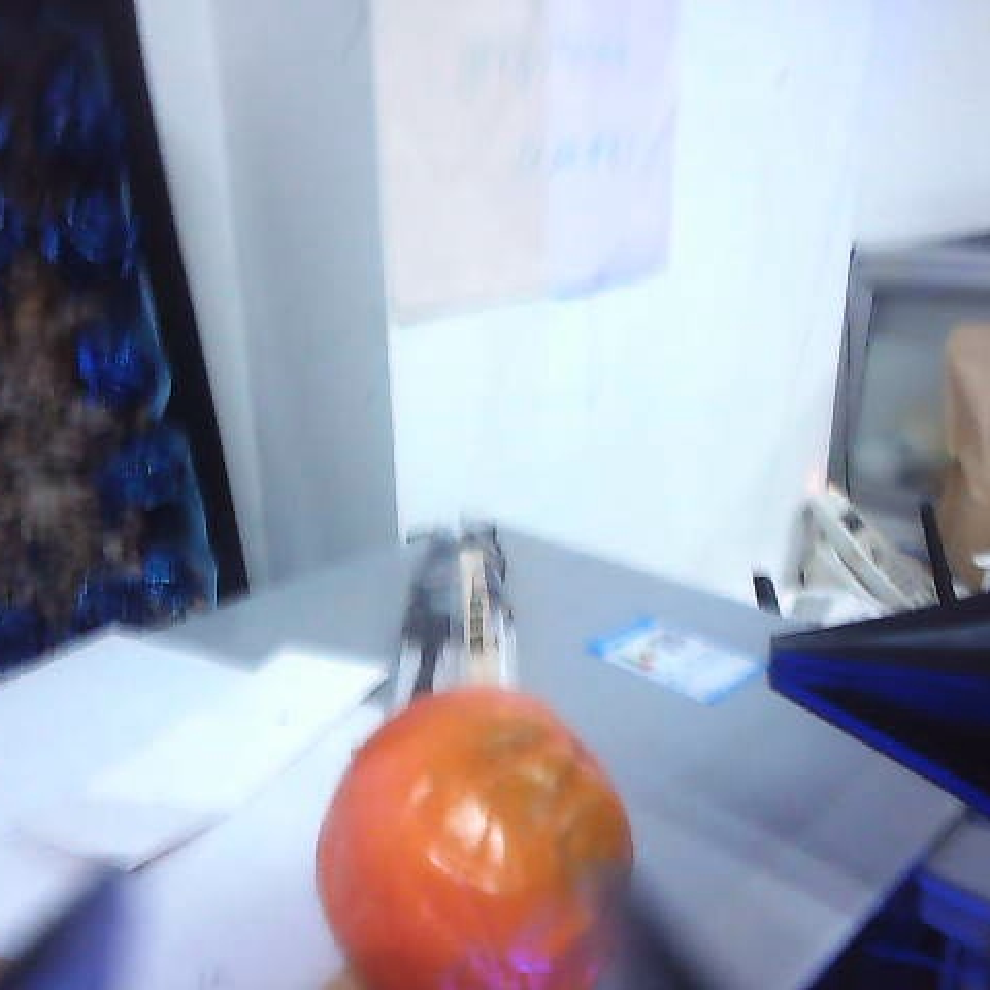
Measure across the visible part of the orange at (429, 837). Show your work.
Real size ≈ 7.3 cm
Endpoints: (320, 837), (630, 837)
Size in the image = 630 − 320 = 310 px
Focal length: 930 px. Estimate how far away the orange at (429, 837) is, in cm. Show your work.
Distance from the camera = focal length × real size ÷ size in the image = 930 × 7.3 ÷ 310 = 21.9 cm
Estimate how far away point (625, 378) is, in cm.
77.6
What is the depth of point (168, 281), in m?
0.58
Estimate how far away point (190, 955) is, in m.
0.25
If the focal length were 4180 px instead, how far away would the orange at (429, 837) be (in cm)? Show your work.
Distance from the camera = focal length × real size ÷ size in the image = 4180 × 7.3 ÷ 310 = 98.4 cm
